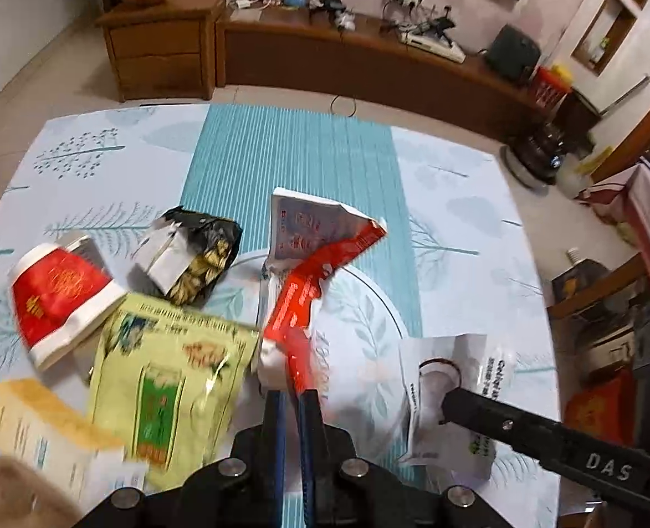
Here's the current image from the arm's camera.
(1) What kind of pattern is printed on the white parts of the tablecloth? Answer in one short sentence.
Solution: It has leafy sprigs and branches in blue-green and grey tones.
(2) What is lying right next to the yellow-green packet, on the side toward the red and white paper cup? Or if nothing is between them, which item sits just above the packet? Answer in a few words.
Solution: A crumpled black and gold wrapper is just above it
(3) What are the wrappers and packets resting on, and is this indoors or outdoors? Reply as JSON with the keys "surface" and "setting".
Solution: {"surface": "table covered with a white and teal leaf-patterned cloth", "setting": "indoors"}
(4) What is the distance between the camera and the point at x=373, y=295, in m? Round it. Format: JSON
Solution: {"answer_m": 0.30}
